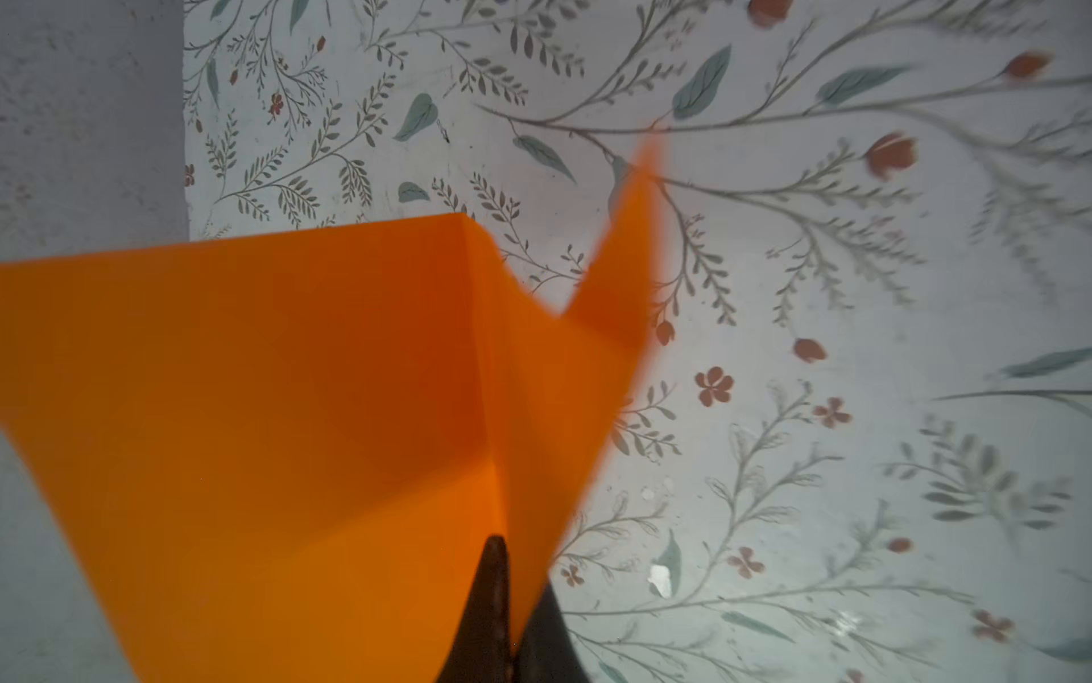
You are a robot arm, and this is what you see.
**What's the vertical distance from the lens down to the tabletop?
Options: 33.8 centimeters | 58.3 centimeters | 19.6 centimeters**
19.6 centimeters

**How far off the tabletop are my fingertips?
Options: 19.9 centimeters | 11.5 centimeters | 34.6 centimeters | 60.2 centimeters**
11.5 centimeters

